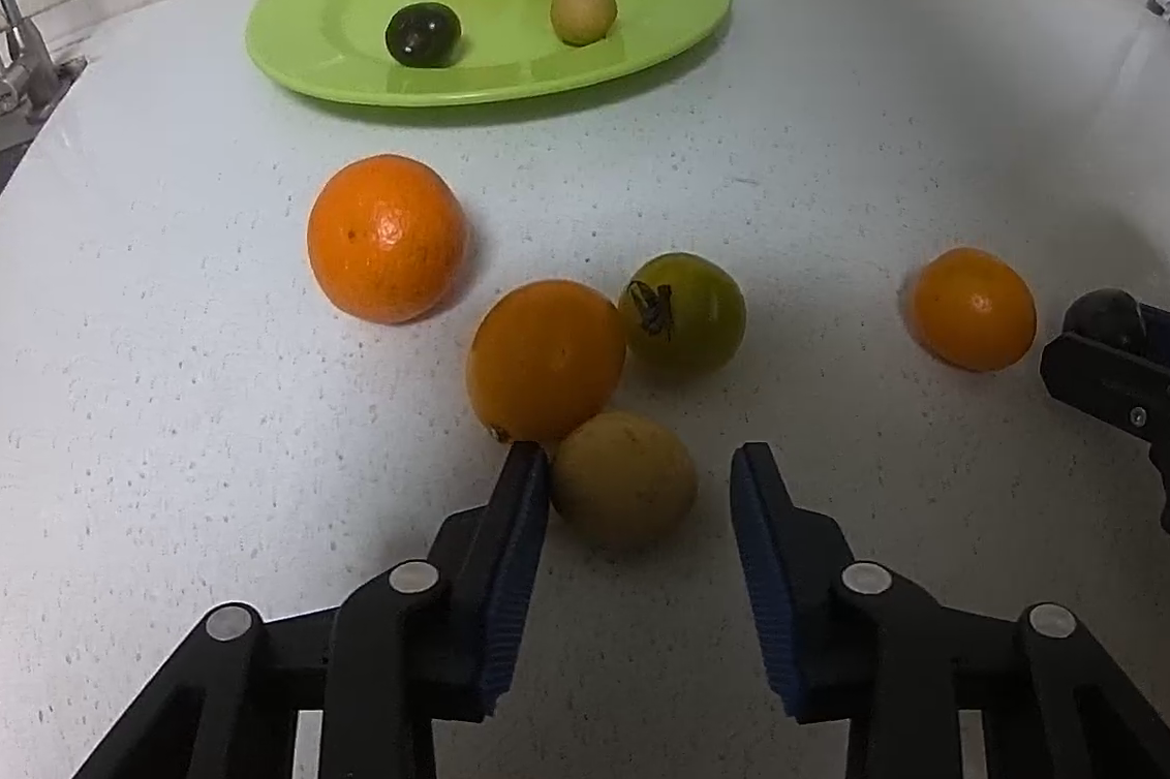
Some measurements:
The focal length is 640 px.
Question: After turning the picture upside down, would the green fruit at [682, 311] end up nearer the top edge than the tan round fruit at [623, 476]?
1) yes 2) no
Answer: 2

Question: If rows were numbered upward starting from the bottom edge, which of the tan round fruit at [623, 476] or the green fruit at [682, 311] would be in a lower-numbered row?
1) the tan round fruit 2) the green fruit
Answer: 1

